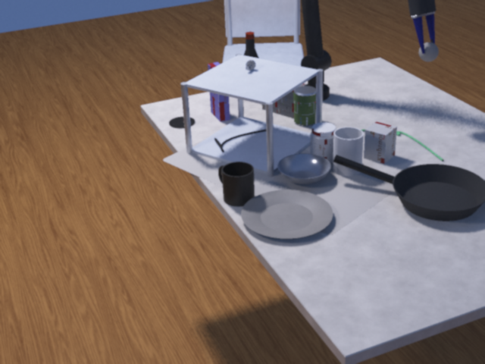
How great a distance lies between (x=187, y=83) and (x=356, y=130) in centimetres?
49.5

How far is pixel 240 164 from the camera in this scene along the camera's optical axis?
1.864m

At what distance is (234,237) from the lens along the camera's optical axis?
124.53 inches

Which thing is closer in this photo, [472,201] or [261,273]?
[472,201]

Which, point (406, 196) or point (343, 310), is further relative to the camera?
point (406, 196)

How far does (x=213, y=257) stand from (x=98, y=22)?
3.715 metres

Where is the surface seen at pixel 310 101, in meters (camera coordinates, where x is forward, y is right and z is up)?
(2.202, 0.211, 0.249)

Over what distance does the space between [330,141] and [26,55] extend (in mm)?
4047

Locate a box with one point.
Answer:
(380, 142)

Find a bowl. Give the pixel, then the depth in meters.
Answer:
(304, 167), 1.989 meters

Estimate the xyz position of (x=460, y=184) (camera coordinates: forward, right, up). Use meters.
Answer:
(1.873, 0.576, -0.007)

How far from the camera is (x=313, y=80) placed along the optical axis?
239.3 cm

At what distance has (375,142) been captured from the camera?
1.995 meters

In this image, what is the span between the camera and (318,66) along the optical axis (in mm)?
2343

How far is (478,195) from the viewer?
1811 mm

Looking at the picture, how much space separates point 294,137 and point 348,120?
222mm

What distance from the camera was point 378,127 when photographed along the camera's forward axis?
2.009 metres

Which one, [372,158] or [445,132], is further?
[445,132]

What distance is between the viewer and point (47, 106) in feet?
14.936
